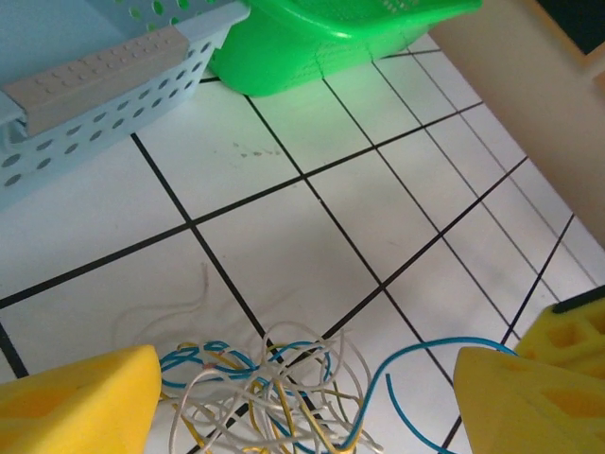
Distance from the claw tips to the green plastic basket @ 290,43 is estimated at 20 cm.
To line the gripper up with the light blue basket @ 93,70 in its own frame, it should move 8 cm left and 6 cm up.
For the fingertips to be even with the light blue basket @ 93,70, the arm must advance 8 cm.
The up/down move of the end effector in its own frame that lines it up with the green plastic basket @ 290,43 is 7 cm up.
